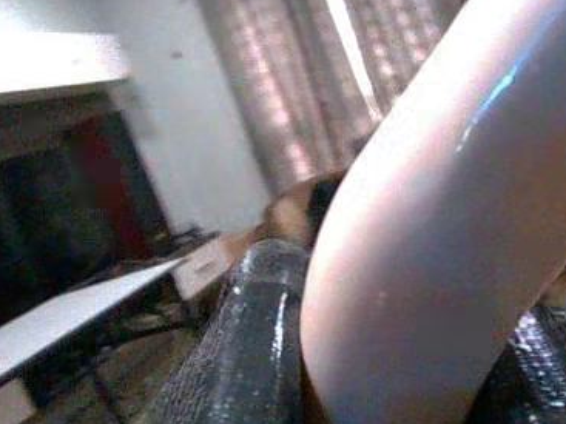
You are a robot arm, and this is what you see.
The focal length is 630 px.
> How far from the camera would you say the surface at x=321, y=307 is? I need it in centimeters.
6.4 cm
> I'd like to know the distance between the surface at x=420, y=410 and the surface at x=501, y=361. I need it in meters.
0.011 m
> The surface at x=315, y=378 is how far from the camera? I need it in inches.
2.6 in
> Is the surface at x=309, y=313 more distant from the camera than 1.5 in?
yes
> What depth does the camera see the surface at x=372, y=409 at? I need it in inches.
2.5 in
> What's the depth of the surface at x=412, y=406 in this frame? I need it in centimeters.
6.1 cm
